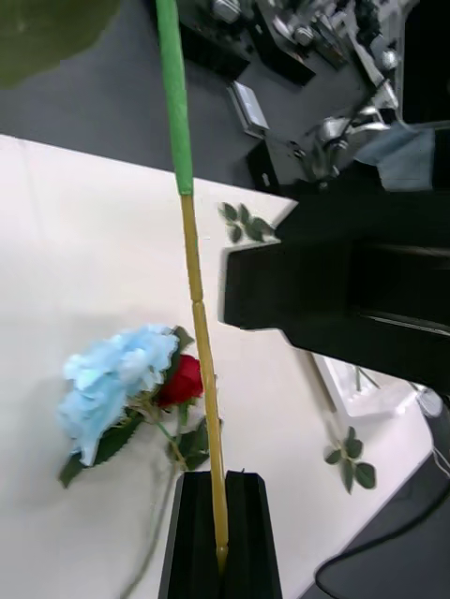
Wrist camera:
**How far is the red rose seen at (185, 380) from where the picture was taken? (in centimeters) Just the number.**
47

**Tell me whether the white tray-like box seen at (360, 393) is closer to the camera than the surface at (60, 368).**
No.

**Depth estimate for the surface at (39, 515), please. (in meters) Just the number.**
0.37

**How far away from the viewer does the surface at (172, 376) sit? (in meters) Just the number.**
0.47

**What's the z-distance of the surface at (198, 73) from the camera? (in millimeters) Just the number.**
2552

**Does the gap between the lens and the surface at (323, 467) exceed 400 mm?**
Yes.

